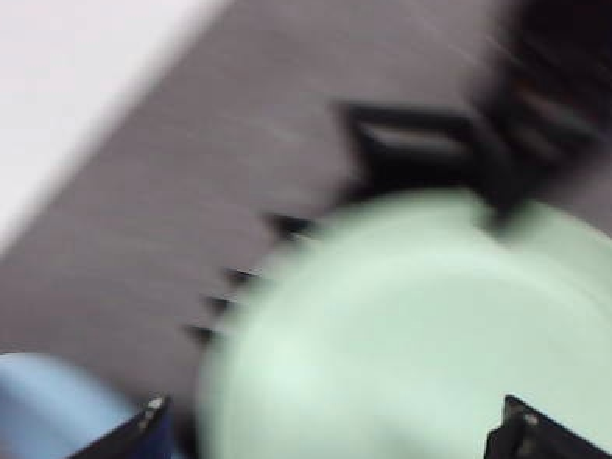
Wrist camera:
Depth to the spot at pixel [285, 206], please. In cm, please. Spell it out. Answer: sixty-four centimetres
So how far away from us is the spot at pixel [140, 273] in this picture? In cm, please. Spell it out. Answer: sixty-seven centimetres
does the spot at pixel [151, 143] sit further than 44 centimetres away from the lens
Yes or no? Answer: yes
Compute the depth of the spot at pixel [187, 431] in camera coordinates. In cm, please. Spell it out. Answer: fifty-one centimetres
